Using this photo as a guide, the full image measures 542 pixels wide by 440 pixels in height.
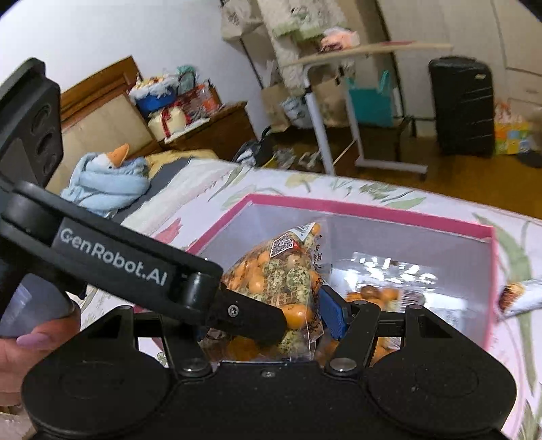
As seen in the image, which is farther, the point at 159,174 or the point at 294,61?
the point at 159,174

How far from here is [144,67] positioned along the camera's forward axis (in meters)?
1.05

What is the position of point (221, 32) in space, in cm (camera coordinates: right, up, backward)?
(-31.7, 136.2, -128.4)

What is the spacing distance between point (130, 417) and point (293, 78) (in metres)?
1.38

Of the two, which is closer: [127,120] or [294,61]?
[294,61]

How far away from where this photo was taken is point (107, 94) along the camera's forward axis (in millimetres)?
954

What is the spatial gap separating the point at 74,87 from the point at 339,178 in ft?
4.21

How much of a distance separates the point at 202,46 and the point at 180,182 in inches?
44.59

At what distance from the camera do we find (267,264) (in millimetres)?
151

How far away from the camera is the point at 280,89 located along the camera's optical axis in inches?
56.99

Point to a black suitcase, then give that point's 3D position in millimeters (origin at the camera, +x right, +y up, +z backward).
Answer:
(461,105), at (969, 649, -872)

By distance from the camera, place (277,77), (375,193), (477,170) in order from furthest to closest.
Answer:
1. (277,77)
2. (477,170)
3. (375,193)

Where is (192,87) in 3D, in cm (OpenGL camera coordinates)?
(-42.7, 82.5, -120.4)

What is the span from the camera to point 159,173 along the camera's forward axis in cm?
91.5

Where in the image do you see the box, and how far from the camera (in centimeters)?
(373,210), 23.0 centimeters

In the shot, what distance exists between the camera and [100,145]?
0.95m

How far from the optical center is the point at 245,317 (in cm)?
9.7

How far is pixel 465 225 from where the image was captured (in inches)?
6.48

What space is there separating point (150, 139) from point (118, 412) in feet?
4.32
